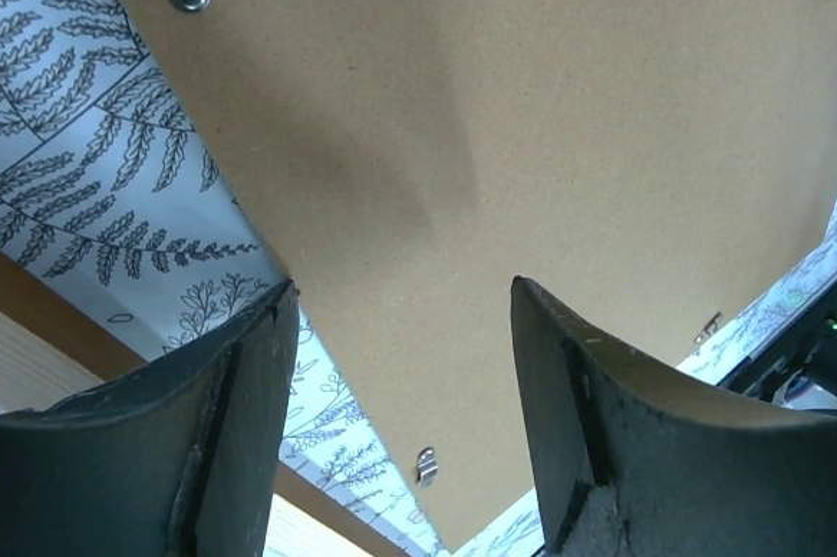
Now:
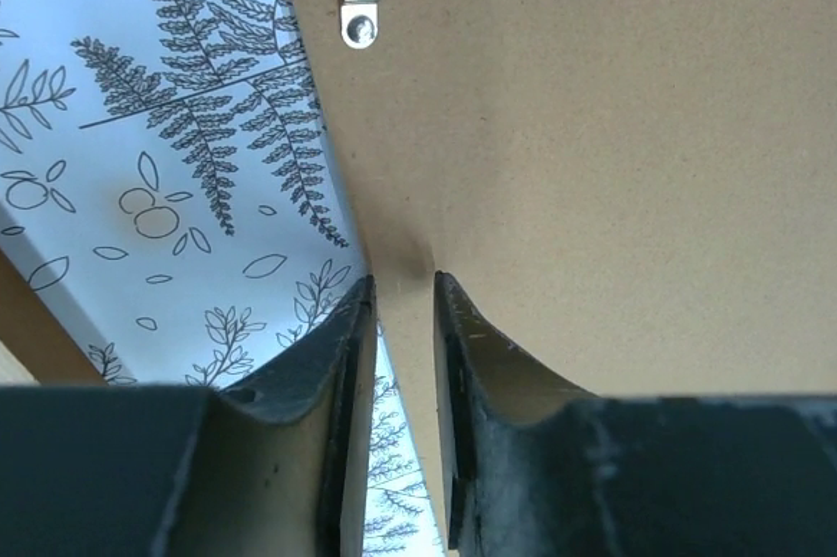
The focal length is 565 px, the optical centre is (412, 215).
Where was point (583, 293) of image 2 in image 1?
[409, 307]
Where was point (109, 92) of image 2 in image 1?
out of view
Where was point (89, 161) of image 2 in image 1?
out of view
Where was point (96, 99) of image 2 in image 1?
out of view
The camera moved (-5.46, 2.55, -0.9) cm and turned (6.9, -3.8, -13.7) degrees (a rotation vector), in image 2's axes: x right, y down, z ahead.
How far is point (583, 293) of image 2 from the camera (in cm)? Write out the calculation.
Same point in image 1: (409, 307)
Lens distortion: small
Corrected for the turn = (409, 307) rotated by (-6.9, 3.8, 13.7) degrees = (416, 379)
Parallax in x = 416 - 583 = -167 px
Pixels from centre = 416 - 412 = 4 px
Depth = (focal length · move right - pixels from centre · move ahead) / parallax = (565 · (-5.46) - 4 · (-0.9)) / (-167) = (-3084.9 - (-3.6)) / (-167) = -3081.3 / (-167) = 18.5 cm
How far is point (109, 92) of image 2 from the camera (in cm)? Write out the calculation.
Same point in image 1: out of view, so can't triangulate
Estimated depth ≈ 10.6 cm
